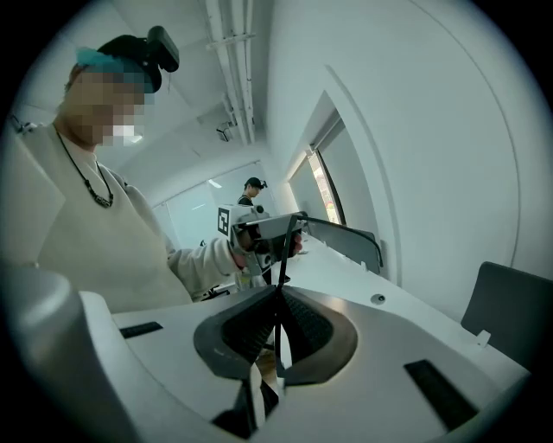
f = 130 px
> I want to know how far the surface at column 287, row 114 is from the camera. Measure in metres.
1.062 metres
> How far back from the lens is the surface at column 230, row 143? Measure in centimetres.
228.8 centimetres
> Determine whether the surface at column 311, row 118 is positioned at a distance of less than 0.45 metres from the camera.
Nope
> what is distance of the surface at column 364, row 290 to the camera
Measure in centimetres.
49.1 centimetres
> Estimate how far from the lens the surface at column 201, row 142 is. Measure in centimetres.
215.0 centimetres
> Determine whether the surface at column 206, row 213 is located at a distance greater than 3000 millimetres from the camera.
Nope
